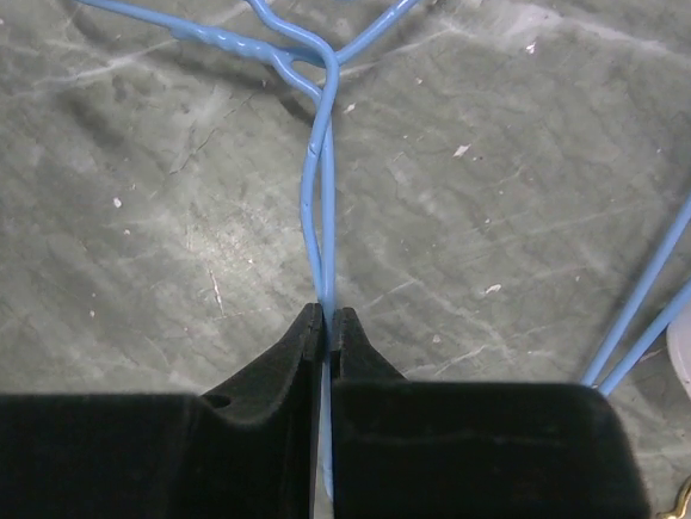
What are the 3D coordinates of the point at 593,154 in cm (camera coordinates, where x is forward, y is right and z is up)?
(14.5, 7.8, 3.3)

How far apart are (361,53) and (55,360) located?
16.3 centimetres

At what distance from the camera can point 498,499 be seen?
2.9cm

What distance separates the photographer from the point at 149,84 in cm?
15.8

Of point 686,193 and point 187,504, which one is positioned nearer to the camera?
point 187,504

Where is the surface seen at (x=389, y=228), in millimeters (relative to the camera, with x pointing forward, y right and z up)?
(158, 15, 10)

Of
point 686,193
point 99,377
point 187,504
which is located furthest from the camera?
point 99,377

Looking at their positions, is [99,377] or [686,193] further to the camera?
[99,377]

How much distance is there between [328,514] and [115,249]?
0.138m

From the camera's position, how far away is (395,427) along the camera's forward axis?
32mm

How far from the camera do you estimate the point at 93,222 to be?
171mm

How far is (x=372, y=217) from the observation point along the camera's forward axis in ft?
0.518

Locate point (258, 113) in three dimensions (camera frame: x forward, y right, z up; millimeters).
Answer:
(156, -29, 48)

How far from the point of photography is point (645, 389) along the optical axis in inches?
6.21

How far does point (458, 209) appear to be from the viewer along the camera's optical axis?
154mm

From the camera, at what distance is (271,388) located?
8.2cm

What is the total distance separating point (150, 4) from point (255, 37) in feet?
0.122

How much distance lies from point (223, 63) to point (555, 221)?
0.394ft

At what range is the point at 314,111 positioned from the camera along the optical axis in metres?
0.153

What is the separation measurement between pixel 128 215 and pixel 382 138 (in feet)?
0.310

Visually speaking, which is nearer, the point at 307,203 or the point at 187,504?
the point at 187,504

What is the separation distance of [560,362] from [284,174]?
114 millimetres

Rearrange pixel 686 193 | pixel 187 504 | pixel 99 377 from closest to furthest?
pixel 187 504
pixel 686 193
pixel 99 377
